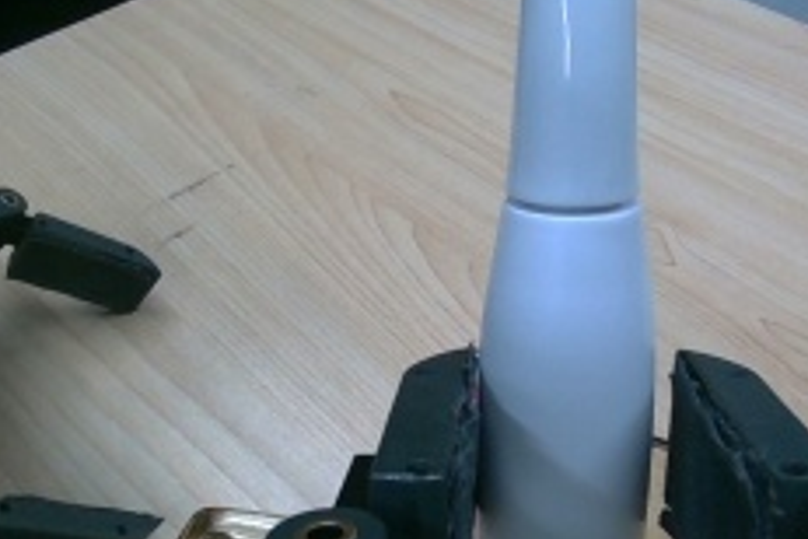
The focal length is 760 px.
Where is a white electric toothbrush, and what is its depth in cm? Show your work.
Position in the image: (568, 313)
Edge pixels: (483, 362), (651, 365)
Span in pixels = √((651 − 483)² + (365 − 362)²) = 168 px
Real span ≈ 2.0 cm
Distance = focal length × real span / span in pixels = 760 × 2.0 / 168 = 9.0 cm
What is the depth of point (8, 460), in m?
0.228
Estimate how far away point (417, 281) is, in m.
0.274
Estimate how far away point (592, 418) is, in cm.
8.8
